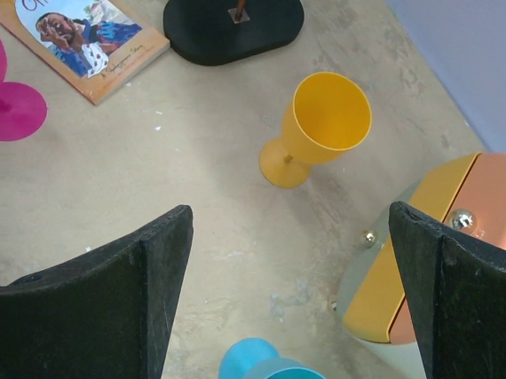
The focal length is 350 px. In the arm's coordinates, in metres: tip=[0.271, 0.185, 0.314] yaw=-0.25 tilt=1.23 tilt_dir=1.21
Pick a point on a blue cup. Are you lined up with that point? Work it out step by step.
Blue cup: pixel (267, 361)
Where the gripper would land, going straight down: (213, 259)
Error right in the picture ~ 0.041 m
Error up in the picture ~ -0.097 m
Picture right, in the arm's axes = (cos(yaw), sin(yaw)) = (cos(-0.25), sin(-0.25)) = (0.969, -0.247)
Picture up, in the arm's axes = (-sin(yaw), cos(yaw)) = (0.247, 0.969)
Move = error right * picture right + error up * picture up = 0.041 * (0.969, -0.247) + (-0.097) * (0.247, 0.969) = (0.016, -0.104) m
Goal = tip + move = (0.271, 0.185) + (0.016, -0.104) = (0.287, 0.081) m
Distance to move = sqrt(0.016**2 + (-0.104)**2) = 0.105 m
Lined up (within 0.02 m)? 0.105 >= 0.02, so no
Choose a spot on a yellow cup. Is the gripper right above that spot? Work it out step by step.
Yellow cup: pixel (326, 122)
Where the gripper would land, going straight down: (213, 259)
Error right in the picture ~ 0.107 m
Error up in the picture ~ 0.147 m
Picture right, in the arm's axes = (cos(yaw), sin(yaw)) = (cos(-0.25), sin(-0.25)) = (0.969, -0.247)
Picture up, in the arm's axes = (-sin(yaw), cos(yaw)) = (0.247, 0.969)
Move = error right * picture right + error up * picture up = 0.107 * (0.969, -0.247) + 0.147 * (0.247, 0.969) = (0.140, 0.116) m
Goal = tip + move = (0.271, 0.185) + (0.140, 0.116) = (0.411, 0.301) m
Distance to move = sqrt(0.140**2 + 0.116**2) = 0.182 m
Lined up (within 0.02 m)? 0.182 >= 0.02, so no
